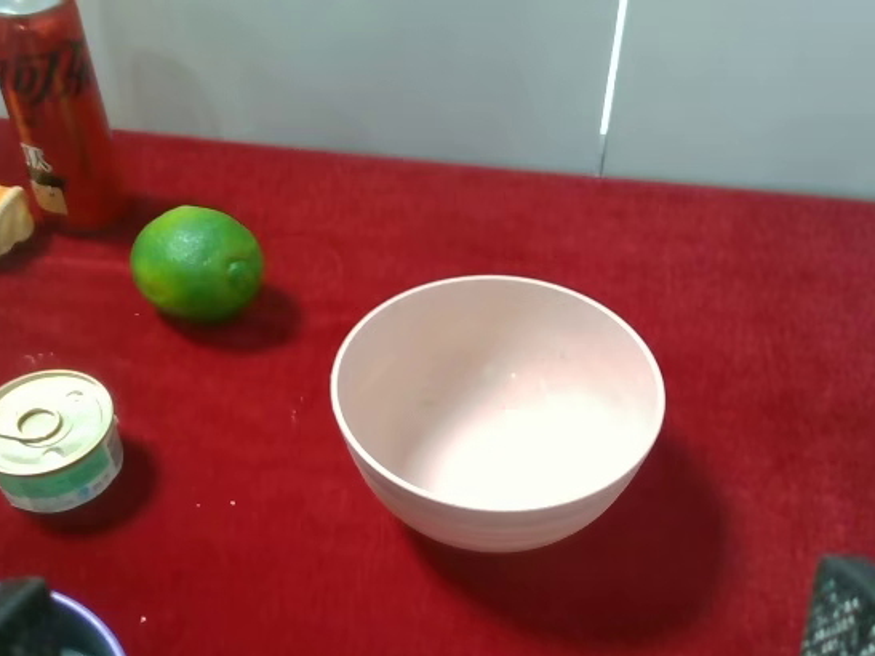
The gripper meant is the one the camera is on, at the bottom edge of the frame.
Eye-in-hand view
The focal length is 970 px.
What about the lime seen at (199, 263), within 0.64m of the jaw tips? (Y/N)
Y.

